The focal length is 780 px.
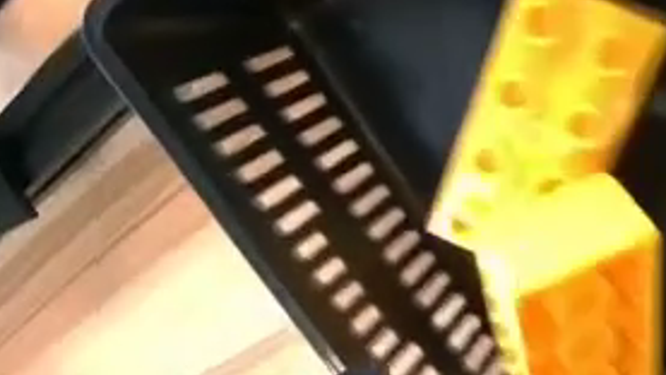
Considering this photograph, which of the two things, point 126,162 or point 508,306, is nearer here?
point 508,306

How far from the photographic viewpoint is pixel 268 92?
19.1 cm

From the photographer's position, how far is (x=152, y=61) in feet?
0.567

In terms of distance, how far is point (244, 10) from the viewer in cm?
19.0

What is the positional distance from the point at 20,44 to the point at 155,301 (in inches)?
3.32

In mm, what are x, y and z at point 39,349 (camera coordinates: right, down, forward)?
(-100, 58, 292)

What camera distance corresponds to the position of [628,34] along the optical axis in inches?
6.05

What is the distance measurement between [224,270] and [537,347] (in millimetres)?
116

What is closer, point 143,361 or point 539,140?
point 539,140

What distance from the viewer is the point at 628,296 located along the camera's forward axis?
0.153m

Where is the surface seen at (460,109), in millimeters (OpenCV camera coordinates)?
(32, -19, 193)

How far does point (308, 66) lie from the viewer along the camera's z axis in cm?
20.4

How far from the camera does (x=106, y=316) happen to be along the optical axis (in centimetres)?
27.3

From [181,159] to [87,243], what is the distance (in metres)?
0.110

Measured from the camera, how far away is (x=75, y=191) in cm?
26.1

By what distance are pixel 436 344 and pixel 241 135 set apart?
0.067m

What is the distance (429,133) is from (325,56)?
0.032m

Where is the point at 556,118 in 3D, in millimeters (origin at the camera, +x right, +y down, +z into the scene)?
(48, -15, 163)

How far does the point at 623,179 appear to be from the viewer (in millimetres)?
180

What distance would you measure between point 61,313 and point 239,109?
13.5 centimetres

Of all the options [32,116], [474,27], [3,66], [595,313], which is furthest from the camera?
[3,66]

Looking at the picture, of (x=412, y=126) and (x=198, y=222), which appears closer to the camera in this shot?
(x=412, y=126)

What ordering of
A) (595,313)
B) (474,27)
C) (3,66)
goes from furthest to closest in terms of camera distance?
(3,66), (474,27), (595,313)
